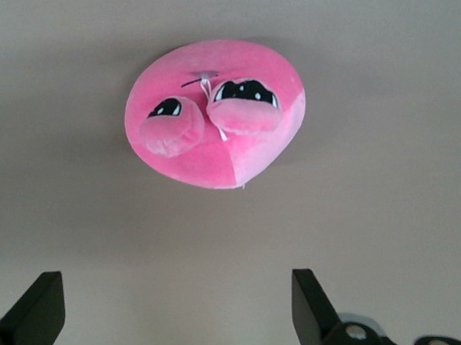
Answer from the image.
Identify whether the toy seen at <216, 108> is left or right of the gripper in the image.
I'd say right.
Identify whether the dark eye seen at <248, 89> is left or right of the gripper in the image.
I'd say right.
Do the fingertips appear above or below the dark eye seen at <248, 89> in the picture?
In the picture, the fingertips are below the dark eye seen at <248, 89>.
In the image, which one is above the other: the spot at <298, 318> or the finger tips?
In the image, the finger tips are above the spot at <298, 318>.
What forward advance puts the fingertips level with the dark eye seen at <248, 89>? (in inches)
Roughly 6.0 in.
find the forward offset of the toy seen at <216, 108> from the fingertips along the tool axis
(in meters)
About 0.142 m along the axis.
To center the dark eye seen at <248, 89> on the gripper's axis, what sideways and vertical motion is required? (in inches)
It's 1.9 in right and 3.1 in up in the gripper's frame.
